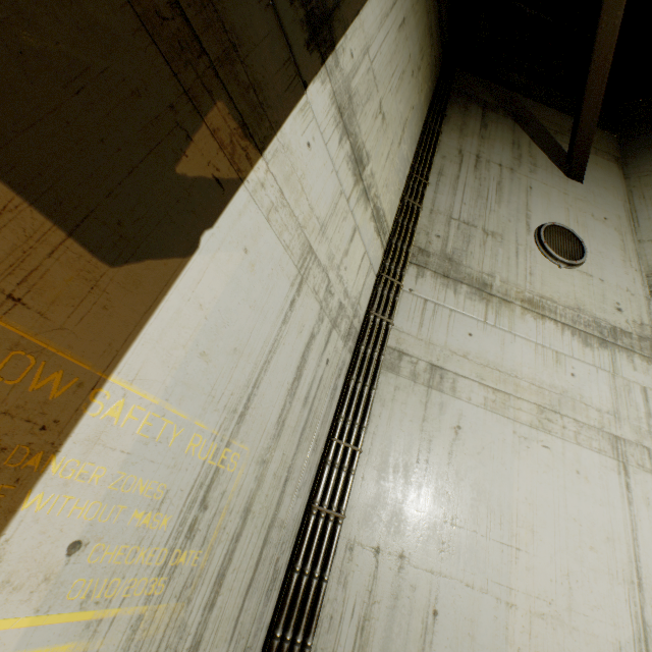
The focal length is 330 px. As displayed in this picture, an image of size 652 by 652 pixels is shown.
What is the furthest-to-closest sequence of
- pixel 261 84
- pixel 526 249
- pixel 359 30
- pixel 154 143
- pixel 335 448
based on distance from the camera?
1. pixel 526 249
2. pixel 359 30
3. pixel 335 448
4. pixel 261 84
5. pixel 154 143

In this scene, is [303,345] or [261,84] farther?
[303,345]

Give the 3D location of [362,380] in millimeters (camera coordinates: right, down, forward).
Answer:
(367, 553, 3305)

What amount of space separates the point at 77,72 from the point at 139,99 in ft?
0.74

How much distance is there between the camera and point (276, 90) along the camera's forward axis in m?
2.15

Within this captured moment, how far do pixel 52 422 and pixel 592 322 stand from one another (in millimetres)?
5657

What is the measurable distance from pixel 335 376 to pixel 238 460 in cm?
133

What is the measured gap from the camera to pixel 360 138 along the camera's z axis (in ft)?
11.0

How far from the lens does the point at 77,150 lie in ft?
3.89

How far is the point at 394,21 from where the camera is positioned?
13.5 feet

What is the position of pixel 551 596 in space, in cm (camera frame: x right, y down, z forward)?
(199, 238, 287)

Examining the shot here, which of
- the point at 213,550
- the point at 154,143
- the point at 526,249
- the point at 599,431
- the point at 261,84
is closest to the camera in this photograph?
the point at 154,143

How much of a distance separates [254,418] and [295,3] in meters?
2.88

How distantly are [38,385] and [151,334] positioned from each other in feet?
1.43

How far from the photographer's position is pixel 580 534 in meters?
3.16

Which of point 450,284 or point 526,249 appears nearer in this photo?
point 450,284

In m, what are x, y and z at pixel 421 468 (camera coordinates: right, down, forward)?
(0.91, 1.36, 3.13)

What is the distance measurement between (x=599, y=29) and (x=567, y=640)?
6.89 metres

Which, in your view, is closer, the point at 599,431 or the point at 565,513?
the point at 565,513

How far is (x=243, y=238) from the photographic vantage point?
1.96m

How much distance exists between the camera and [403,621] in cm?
258

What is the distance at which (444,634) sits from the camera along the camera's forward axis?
2.60 metres

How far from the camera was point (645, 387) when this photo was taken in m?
4.12
